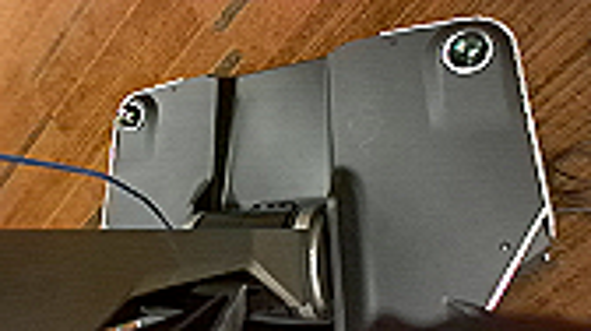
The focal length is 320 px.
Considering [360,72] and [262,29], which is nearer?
[360,72]

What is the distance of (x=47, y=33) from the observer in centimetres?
98.5

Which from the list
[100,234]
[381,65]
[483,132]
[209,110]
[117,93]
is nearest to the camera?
[100,234]

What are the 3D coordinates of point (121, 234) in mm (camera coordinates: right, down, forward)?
(-94, 37, 173)

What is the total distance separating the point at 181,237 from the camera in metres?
0.203

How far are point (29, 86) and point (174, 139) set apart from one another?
83.5cm

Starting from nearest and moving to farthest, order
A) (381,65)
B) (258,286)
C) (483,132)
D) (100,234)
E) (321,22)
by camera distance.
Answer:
(100,234), (258,286), (483,132), (381,65), (321,22)

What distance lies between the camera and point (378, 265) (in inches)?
14.96

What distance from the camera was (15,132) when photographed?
3.417 ft

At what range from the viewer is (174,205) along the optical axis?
0.506 metres

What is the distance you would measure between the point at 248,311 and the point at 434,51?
1.235 feet

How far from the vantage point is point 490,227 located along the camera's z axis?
1.192ft

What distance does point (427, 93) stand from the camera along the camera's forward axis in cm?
40.5

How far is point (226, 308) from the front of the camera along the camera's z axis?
0.399 feet

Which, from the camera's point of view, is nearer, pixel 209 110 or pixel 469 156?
pixel 469 156

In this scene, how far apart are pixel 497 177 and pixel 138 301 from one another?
1.248ft

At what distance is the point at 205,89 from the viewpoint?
20.85 inches

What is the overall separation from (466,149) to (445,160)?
0.027 metres

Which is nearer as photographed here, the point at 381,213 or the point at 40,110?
the point at 381,213

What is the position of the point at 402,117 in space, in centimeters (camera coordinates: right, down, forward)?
(13.9, -6.1, 41.0)

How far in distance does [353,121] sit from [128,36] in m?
0.801

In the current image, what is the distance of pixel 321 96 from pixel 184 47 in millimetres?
549

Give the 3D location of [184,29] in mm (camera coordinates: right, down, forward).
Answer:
(-298, -367, 861)
